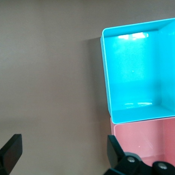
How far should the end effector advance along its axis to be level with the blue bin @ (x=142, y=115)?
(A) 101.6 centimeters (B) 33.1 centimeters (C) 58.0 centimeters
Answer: B
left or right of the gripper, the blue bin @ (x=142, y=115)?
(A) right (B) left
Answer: A
